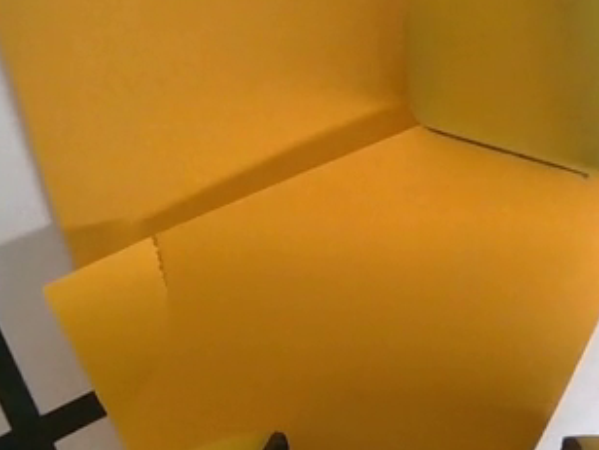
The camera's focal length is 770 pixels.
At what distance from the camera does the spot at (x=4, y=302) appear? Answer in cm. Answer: 11.2 cm
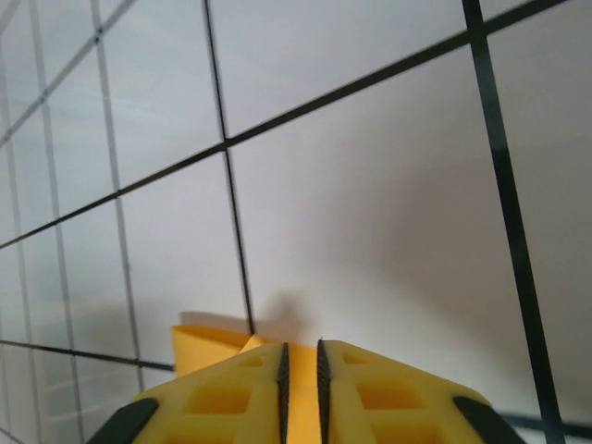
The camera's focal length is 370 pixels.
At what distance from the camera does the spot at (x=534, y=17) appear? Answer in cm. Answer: 8.7 cm
